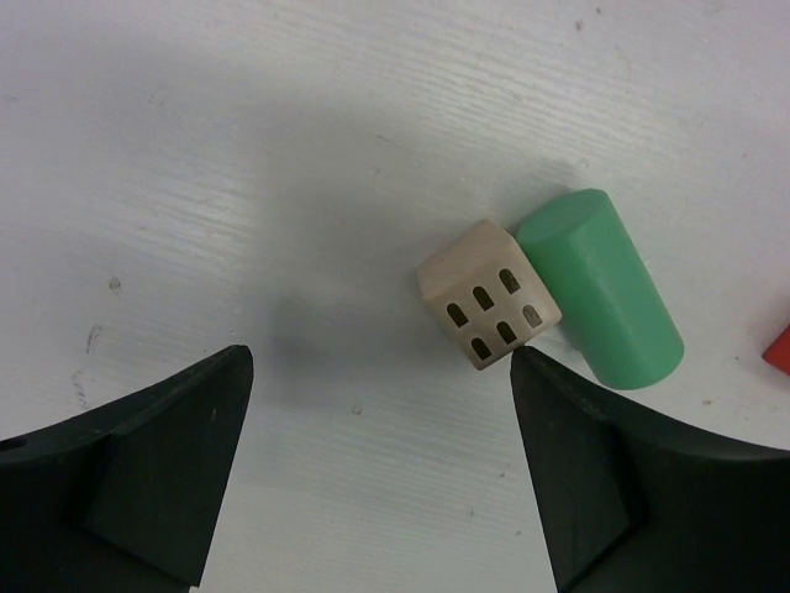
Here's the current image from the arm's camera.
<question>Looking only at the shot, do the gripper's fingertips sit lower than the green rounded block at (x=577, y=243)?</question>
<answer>Yes</answer>
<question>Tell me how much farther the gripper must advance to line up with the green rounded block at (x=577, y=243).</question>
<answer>~1.7 cm</answer>
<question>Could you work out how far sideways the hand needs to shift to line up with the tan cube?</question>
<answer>Right 3.0 cm</answer>
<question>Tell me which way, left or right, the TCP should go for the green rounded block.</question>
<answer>Right</answer>
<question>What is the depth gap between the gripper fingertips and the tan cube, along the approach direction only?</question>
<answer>~1.1 cm</answer>
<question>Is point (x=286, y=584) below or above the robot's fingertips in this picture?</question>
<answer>Below</answer>
